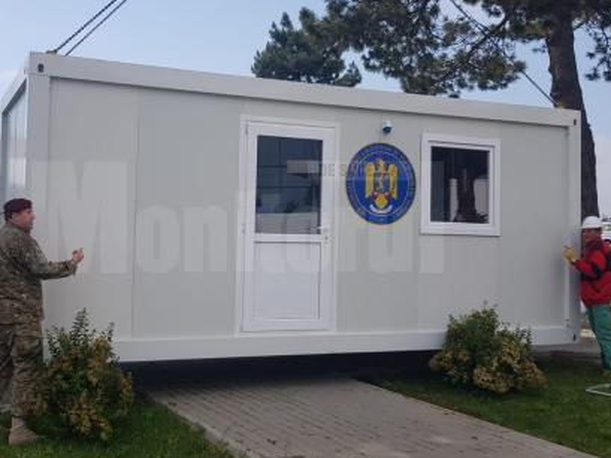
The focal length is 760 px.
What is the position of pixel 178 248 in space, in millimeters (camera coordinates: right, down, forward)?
(-1121, 172, 6622)

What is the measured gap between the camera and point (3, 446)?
5045 millimetres

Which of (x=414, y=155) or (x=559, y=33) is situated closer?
(x=414, y=155)

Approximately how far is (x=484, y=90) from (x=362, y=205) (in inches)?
371

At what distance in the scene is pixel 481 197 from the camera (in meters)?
8.11

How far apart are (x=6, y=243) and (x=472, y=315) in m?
4.57

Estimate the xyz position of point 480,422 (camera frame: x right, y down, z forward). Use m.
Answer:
(1.42, 1.59, 6.37)

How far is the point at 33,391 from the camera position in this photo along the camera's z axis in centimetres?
525

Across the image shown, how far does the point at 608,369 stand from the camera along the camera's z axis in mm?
8604

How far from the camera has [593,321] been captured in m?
8.54

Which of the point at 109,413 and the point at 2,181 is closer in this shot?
the point at 109,413

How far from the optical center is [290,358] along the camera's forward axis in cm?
897

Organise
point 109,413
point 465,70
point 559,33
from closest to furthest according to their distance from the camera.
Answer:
point 109,413, point 559,33, point 465,70

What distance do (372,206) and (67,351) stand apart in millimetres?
3327

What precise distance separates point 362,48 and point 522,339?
8.58 metres

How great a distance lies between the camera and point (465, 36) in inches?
588

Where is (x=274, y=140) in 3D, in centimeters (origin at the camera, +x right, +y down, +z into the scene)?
(-30, -83, 708)

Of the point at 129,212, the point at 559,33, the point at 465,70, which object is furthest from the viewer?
the point at 465,70

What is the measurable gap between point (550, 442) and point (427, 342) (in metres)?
2.08

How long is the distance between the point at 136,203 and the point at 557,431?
389cm

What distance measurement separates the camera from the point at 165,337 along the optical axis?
21.5ft

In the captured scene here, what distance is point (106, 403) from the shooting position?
545cm

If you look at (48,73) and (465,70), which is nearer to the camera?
(48,73)
